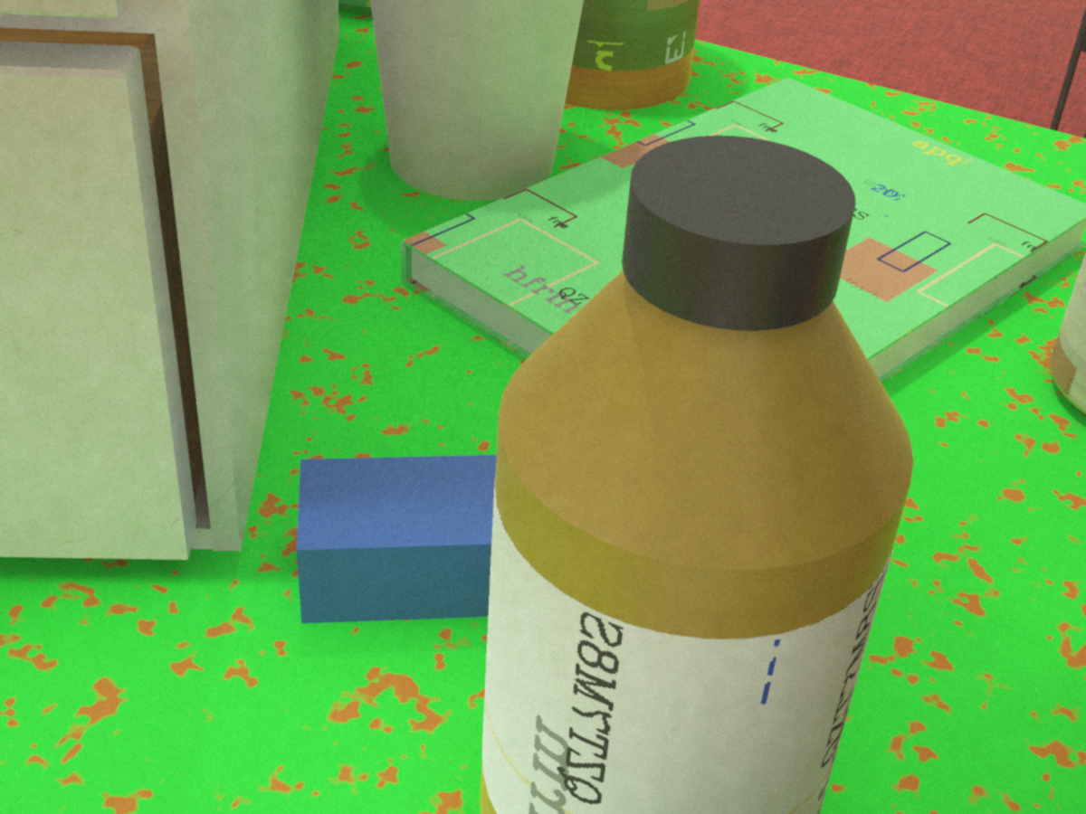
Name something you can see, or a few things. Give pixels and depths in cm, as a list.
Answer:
- bottle (692,507): 19.0 cm

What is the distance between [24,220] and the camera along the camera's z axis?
0.255 metres

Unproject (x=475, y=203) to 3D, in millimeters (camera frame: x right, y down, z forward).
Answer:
(-21, -64, 452)

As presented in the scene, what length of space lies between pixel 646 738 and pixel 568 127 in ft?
1.054

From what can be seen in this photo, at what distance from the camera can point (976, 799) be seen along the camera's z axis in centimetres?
27.7

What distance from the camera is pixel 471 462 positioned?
12.46 inches

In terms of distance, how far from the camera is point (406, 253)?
1.337ft

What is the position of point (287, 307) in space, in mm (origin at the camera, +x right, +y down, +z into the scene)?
(-71, -28, 399)

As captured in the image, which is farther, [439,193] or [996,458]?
[439,193]

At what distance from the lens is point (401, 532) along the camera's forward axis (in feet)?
0.975

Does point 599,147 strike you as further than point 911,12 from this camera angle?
No

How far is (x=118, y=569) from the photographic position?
314 mm

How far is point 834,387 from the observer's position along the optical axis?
19.5cm

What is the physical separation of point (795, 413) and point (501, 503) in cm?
4.8

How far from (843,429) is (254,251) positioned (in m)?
0.178

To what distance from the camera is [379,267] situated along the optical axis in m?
0.419

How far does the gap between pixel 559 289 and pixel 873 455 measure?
0.649 feet

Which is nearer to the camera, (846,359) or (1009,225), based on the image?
(846,359)
